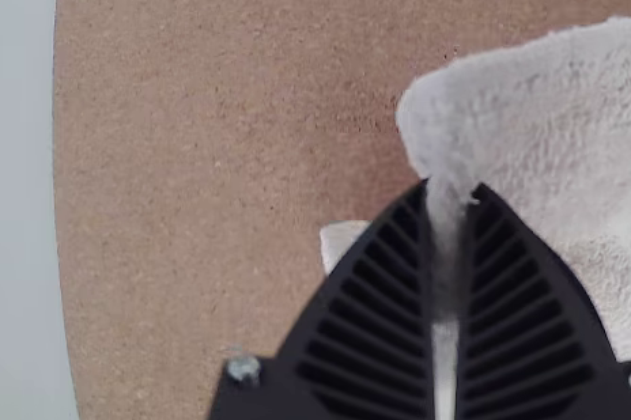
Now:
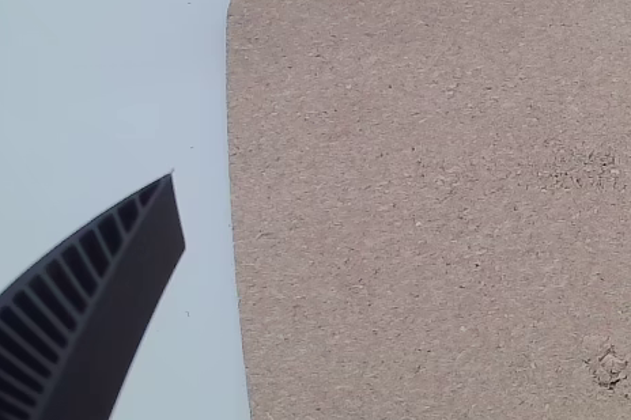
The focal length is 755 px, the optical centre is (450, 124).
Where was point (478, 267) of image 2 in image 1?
[272, 209]
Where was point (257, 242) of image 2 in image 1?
[74, 179]
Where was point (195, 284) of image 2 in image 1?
[21, 220]
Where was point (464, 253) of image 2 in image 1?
[260, 195]
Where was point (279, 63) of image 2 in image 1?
[103, 4]
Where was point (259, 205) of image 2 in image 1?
[76, 144]
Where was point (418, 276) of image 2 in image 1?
[214, 217]
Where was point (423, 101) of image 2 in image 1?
[230, 41]
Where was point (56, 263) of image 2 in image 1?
on the gripper
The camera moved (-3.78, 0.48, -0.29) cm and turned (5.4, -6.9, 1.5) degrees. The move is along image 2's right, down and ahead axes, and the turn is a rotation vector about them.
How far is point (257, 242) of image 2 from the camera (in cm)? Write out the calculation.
Match in image 1: (74, 179)
Lens distortion: too large to triangulate
Estimated depth ~ 25.1 cm
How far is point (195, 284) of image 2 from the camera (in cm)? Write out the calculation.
Match in image 1: (21, 220)
Lens distortion: too large to triangulate
Estimated depth ~ 24.6 cm
